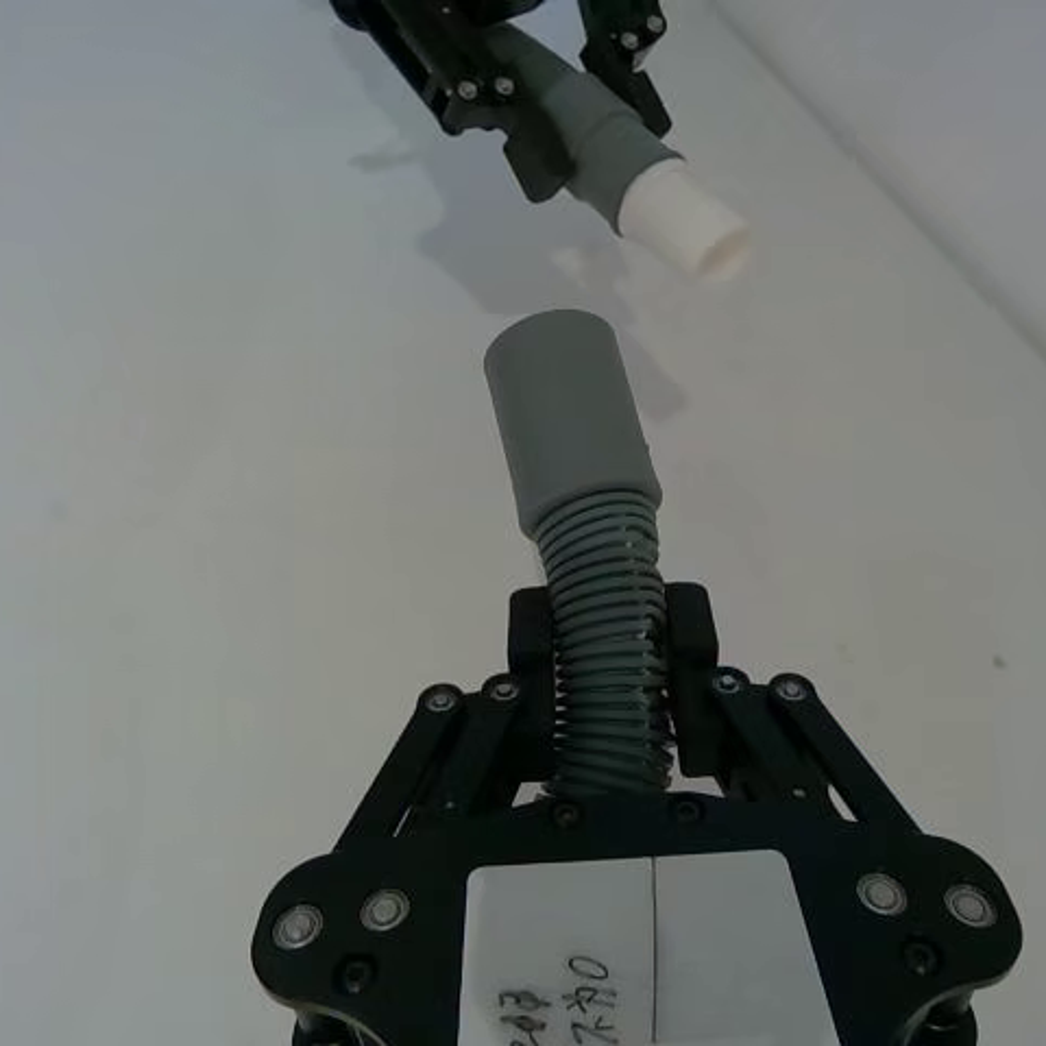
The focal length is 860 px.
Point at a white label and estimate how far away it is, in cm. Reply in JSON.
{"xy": [643, 955], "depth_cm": 10.0}
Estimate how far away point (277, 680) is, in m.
0.248
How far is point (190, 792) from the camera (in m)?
0.226
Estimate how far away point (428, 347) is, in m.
0.336
